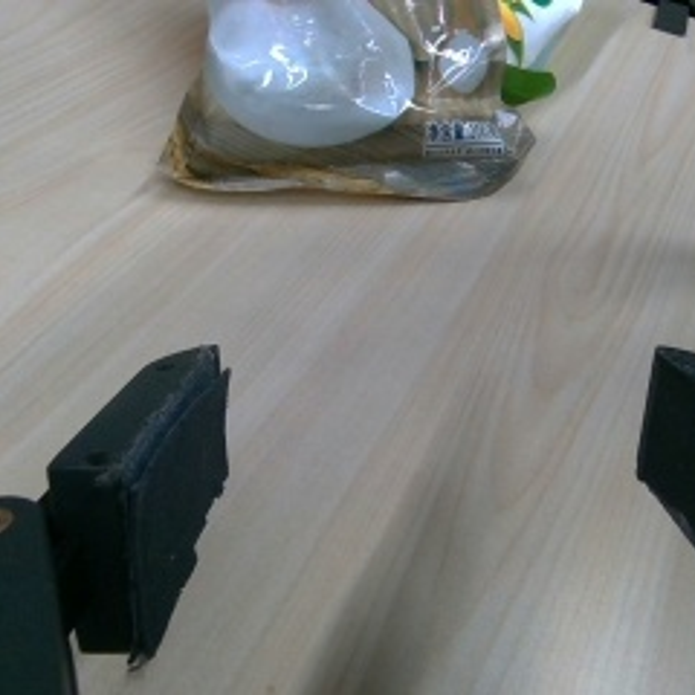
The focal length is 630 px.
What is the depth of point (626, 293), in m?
0.233
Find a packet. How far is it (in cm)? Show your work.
Position in the image: (343, 99)
Edges: (186, 99), (499, 99)
Size in the image = 499 - 186 = 313 px
Actual size ~ 12.6 cm
Depth = focal length * actual size / size in the image = 630 * 12.6 / 313 = 25.4 cm
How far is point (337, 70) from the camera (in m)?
0.236
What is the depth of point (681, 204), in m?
0.274
